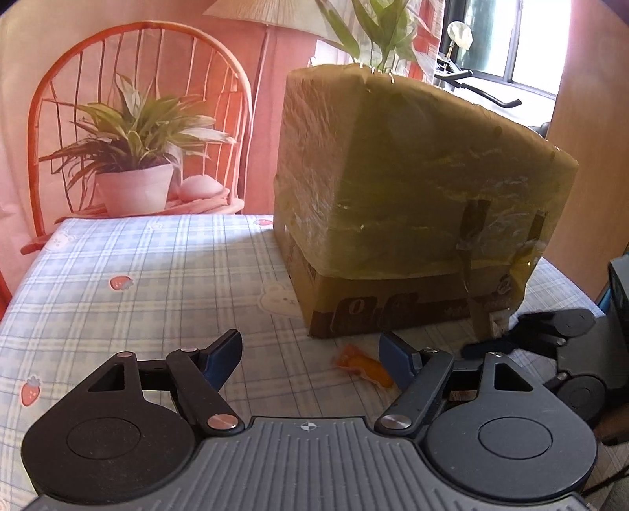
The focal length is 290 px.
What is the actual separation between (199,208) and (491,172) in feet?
1.583

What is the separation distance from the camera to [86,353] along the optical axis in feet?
0.632

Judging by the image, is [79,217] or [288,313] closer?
[288,313]

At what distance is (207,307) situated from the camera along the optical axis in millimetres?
269

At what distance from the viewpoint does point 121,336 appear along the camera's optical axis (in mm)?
218

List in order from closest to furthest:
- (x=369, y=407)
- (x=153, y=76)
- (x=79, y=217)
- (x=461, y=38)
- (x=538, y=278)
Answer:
1. (x=369, y=407)
2. (x=153, y=76)
3. (x=79, y=217)
4. (x=538, y=278)
5. (x=461, y=38)

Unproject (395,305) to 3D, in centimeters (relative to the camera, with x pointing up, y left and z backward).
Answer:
(-3.5, -7.6, -25.0)

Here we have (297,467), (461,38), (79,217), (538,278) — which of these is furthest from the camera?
(461,38)

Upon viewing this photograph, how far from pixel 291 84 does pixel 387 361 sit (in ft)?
0.867

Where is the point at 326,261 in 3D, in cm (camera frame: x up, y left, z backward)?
(0.3, -1.2, -20.6)

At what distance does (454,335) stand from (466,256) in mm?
100

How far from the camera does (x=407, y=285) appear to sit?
236mm

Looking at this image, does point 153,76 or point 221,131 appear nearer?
point 153,76

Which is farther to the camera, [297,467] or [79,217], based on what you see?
[79,217]

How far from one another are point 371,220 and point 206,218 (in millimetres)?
301

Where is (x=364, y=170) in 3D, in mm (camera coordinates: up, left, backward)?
(57, -33, -167)

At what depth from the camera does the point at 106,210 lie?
41.2 cm

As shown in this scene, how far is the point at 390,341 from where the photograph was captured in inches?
4.83

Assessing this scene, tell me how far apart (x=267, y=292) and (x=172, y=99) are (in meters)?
0.347

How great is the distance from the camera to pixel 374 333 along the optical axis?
271mm

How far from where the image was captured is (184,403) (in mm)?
69

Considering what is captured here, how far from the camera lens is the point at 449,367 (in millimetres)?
84

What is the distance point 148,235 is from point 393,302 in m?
0.316
